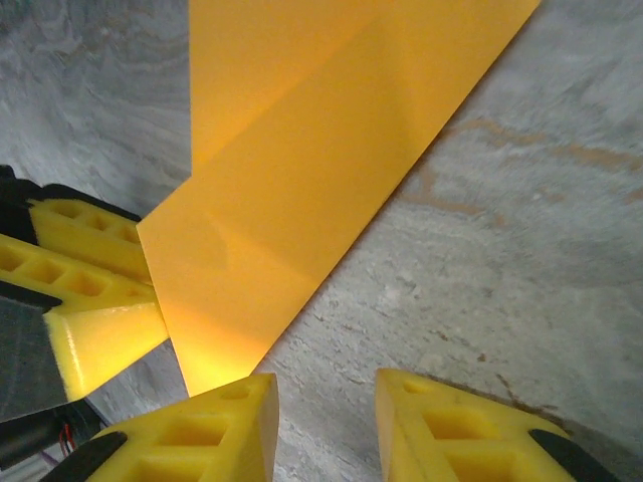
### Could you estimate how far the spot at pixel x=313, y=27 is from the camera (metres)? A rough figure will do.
I'd say 0.09 metres.

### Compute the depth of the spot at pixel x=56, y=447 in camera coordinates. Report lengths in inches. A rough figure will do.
That's 16 inches.

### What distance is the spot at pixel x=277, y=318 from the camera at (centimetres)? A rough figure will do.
About 12 centimetres from the camera.

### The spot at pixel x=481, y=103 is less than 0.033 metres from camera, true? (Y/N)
N

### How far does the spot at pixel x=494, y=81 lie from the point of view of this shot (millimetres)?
Approximately 71 millimetres.

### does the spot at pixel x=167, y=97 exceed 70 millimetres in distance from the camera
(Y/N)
Y

